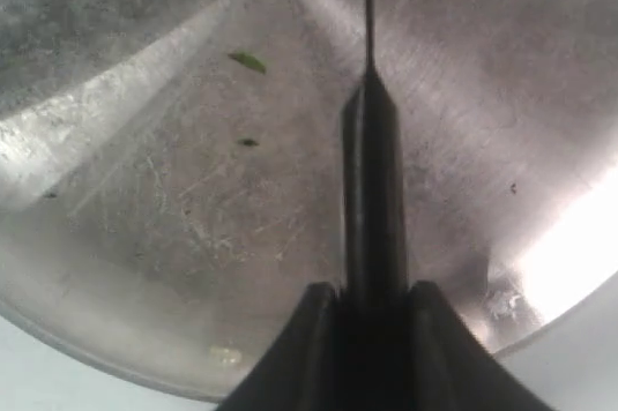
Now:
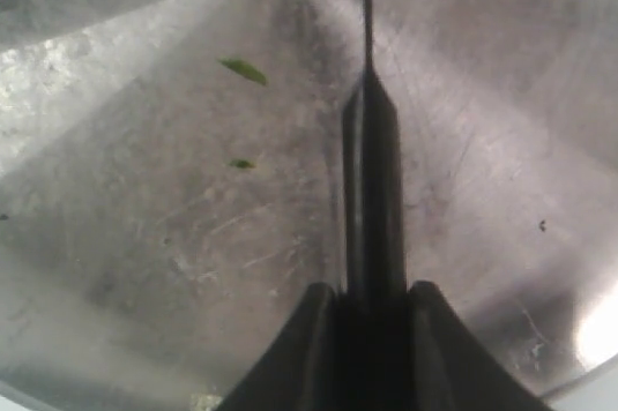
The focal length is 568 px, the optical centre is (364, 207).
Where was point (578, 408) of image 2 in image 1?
[561, 365]
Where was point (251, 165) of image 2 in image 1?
[255, 143]
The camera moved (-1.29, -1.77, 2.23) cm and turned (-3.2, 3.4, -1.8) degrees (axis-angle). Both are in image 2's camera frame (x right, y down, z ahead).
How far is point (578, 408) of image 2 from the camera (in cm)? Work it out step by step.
Match in image 1: (561, 365)
Lens distortion: small
Without the rotation = (561, 365) rotated by (3.2, -3.4, 1.8) degrees = (517, 334)
Disparity in y = 334 - 408 = -74 px
Pixels from centre = 334 - 207 = 127 px
Depth = (focal length * move down - pixels from centre * move ahead) / disparity = (568 * (-1.77) - 127 * 2.23) / (-74) = (-1005.36 - 283.21) / (-74) = -1288.57 / (-74) = 17.4 cm
